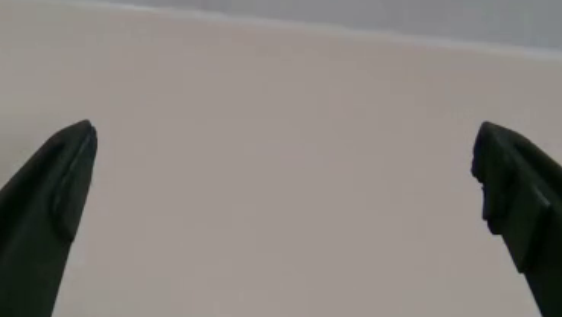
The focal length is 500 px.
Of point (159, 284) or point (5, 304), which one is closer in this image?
point (5, 304)

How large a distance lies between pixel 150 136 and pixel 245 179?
0.103m

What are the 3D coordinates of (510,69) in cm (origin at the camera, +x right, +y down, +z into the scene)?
(27.6, -10.8, 61.0)

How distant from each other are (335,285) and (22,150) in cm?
29.1

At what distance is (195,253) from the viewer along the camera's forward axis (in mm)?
357

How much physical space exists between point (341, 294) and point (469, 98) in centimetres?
29.8

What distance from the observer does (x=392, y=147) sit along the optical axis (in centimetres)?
46.6

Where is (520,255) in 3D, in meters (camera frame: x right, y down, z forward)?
(0.048, 0.020, 0.103)

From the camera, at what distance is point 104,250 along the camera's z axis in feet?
1.152

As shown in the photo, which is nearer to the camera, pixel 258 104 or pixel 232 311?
pixel 232 311

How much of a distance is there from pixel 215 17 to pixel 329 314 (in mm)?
436

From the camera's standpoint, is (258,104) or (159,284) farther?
(258,104)

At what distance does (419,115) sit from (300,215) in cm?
19.0

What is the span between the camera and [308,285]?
0.346m

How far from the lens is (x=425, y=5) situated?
658 millimetres

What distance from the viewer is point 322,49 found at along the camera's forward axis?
1.947 feet

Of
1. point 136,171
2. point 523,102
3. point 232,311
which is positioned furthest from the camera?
point 523,102

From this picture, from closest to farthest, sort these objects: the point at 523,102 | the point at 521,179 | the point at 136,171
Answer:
the point at 521,179 < the point at 136,171 < the point at 523,102

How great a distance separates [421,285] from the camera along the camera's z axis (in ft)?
1.162

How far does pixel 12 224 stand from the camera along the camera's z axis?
0.085 metres

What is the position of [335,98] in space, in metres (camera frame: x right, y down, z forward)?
(0.056, -0.063, 0.520)

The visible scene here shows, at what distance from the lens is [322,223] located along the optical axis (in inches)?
15.36

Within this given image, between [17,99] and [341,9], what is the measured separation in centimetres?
42.6
